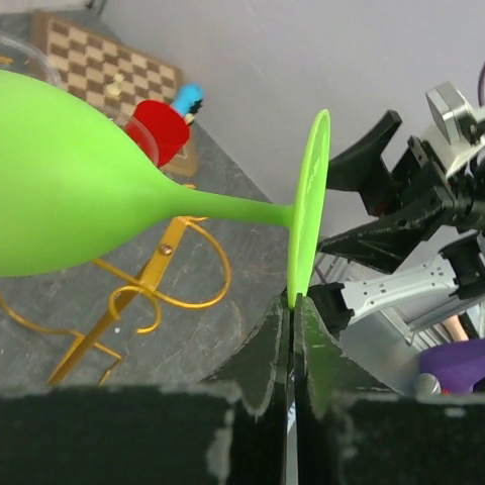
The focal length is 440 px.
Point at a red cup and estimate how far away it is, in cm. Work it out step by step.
Location: (156, 115)
Opposite edges: (151, 100), (175, 154)
Apparent size = √((175 − 151)² + (154 − 100)²) = 59 px
Actual size ≈ 8.7 cm
Distance = focal length × actual size ÷ apparent size = 440 × 8.7 ÷ 59 = 64.9 cm
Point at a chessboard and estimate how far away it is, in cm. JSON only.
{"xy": [96, 63], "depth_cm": 81.0}
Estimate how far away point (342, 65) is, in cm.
82.6
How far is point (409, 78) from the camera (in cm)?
79.1
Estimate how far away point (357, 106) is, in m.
0.852
